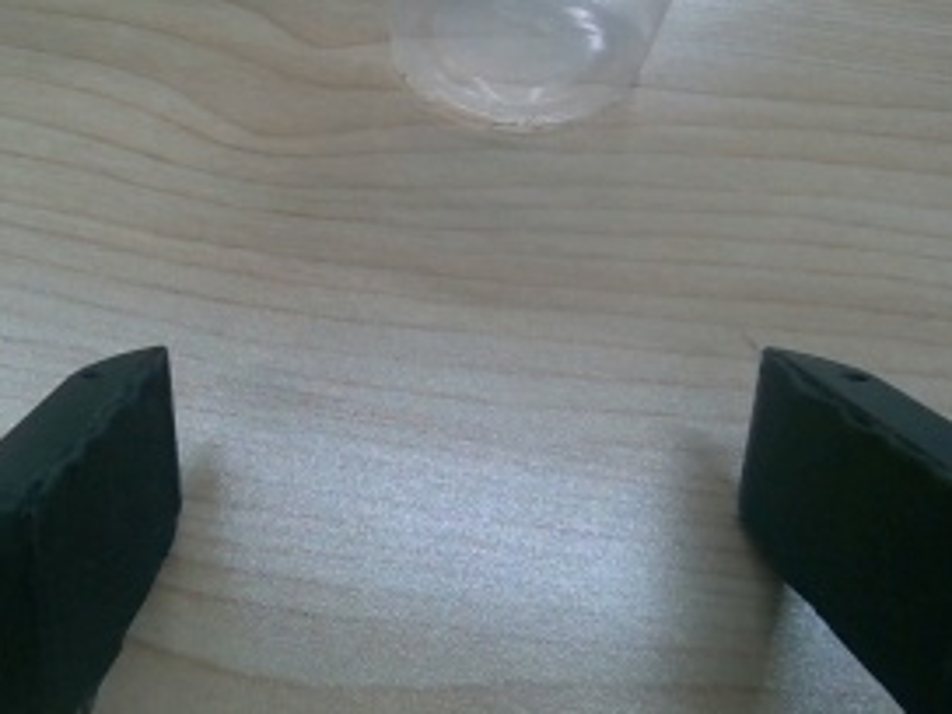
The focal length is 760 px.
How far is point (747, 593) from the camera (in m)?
0.10
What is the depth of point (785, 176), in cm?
13.2
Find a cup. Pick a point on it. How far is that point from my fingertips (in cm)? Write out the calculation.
Where the fingertips would meet: pixel (454, 393), depth ≈ 11.2 cm
Cup: pixel (526, 8), depth ≈ 14.5 cm
Forward = object depth − fingertip depth = 14.5 − 11.2 = 3.3 cm
Right of the fingertips ≈ 1.7 cm
Down from the fingertips ≈ -7.2 cm
Total distance = √(forward² + right² + down²) = √(3.3² + 1.7² + (-7.2)²) = 8.1 cm
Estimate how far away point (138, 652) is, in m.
0.10
